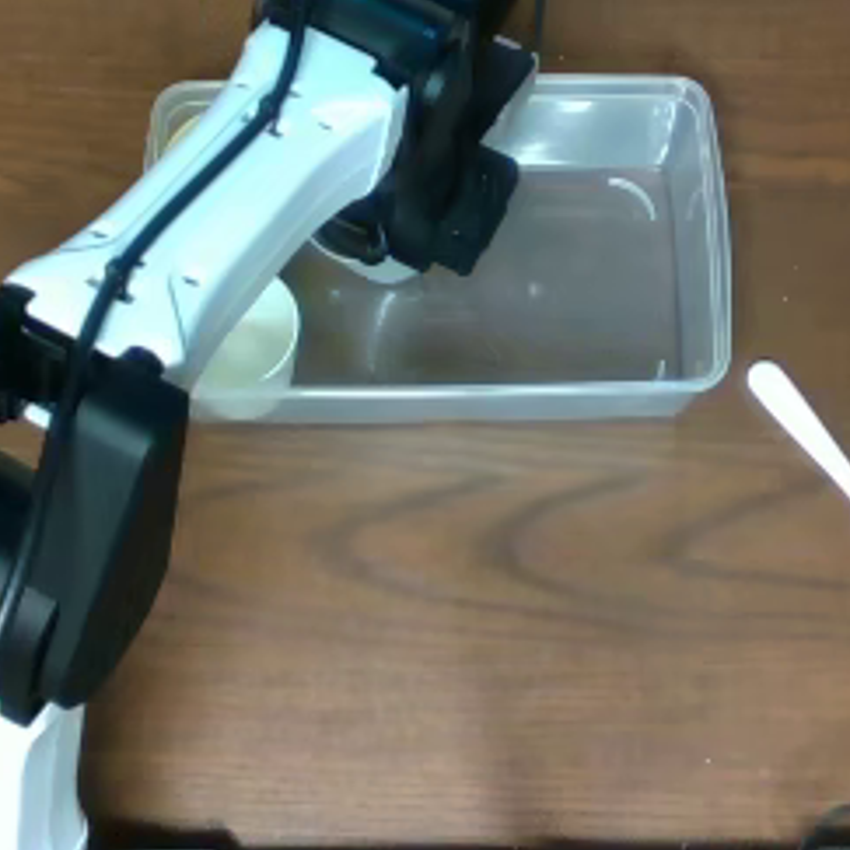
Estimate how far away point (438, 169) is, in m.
0.736
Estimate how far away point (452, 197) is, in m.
0.779
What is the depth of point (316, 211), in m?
0.590
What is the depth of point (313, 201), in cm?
57.9
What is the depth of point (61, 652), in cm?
48.9
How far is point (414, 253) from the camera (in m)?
0.783
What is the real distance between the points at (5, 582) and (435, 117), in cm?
25.1
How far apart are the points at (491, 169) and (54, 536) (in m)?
0.369
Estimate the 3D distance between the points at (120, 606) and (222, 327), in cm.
10.0
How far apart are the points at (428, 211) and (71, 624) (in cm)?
33.2
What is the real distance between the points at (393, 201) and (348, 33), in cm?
14.6
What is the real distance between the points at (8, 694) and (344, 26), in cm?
27.0
